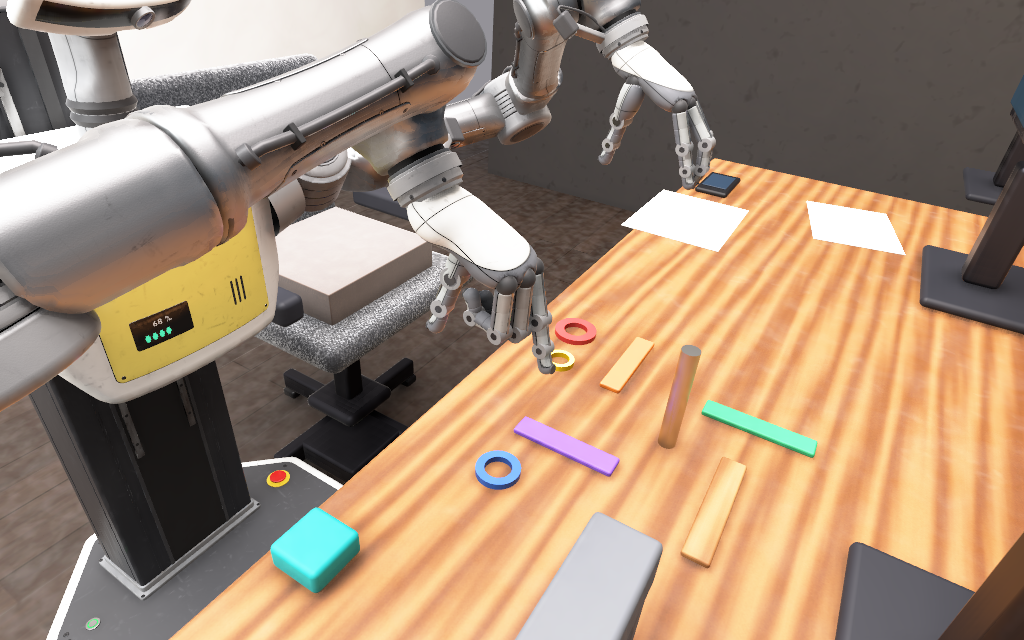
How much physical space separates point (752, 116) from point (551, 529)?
2732mm

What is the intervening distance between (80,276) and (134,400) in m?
0.786

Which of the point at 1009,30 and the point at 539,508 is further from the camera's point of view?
the point at 1009,30

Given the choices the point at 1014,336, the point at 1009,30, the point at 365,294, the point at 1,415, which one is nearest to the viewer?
the point at 1014,336

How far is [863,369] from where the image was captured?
901 mm

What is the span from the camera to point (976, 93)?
7.813ft

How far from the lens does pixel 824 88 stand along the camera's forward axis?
2.640 meters

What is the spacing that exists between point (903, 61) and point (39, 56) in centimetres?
286.9

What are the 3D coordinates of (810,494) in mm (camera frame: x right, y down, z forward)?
(340, 199, 688)

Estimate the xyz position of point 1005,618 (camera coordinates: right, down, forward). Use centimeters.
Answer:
(32.5, 19.6, 39.8)

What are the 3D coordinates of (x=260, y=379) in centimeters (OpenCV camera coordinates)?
(-82.2, 19.5, 197.5)

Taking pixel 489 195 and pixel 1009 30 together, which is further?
pixel 489 195

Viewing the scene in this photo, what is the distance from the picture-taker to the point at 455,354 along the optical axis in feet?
7.058

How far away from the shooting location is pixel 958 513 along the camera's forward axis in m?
0.677

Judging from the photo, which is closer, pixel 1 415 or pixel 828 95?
pixel 1 415

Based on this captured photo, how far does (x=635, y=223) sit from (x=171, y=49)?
2146 mm

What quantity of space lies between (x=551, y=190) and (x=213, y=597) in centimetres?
290.5

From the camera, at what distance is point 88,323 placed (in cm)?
28.0

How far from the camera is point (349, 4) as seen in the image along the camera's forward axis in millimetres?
3084

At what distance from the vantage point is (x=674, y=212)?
1.374m

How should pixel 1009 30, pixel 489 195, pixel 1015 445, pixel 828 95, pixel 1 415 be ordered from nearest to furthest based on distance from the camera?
1. pixel 1015 445
2. pixel 1 415
3. pixel 1009 30
4. pixel 828 95
5. pixel 489 195

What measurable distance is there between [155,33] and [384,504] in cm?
247.5

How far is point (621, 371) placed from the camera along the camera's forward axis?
84.9 centimetres
